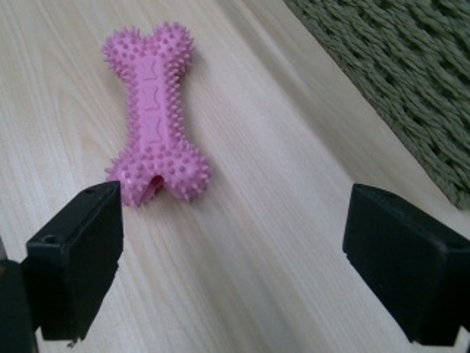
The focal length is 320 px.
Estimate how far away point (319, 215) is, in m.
0.185
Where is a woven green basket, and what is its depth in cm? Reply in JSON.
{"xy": [422, 52], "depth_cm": 16.1}
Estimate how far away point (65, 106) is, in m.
0.218
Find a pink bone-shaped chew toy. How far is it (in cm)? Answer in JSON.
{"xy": [160, 161], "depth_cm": 17.1}
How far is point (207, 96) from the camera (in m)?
0.215
